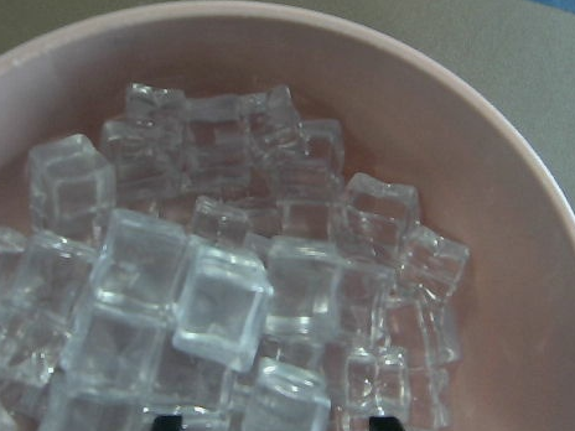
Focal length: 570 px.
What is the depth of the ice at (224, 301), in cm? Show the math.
Real size ~ 2.9 cm
Edges: (206, 357), (241, 253)
Size in the image = sqrt((241 - 206)**2 + (357 - 253)**2) = 110 px
Depth = focal length * real size / size in the image = 570 * 2.9 / 110 = 15.0 cm
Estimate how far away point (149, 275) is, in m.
0.16
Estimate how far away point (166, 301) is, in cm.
16.5
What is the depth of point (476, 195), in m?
0.17
